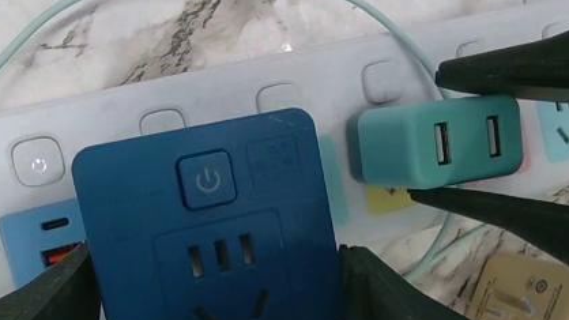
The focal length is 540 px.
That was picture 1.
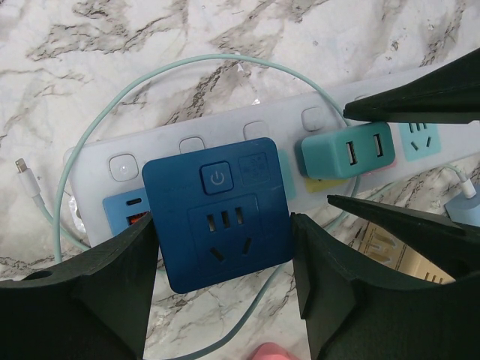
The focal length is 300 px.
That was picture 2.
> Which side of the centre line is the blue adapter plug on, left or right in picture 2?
Right.
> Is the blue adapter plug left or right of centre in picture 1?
Right.
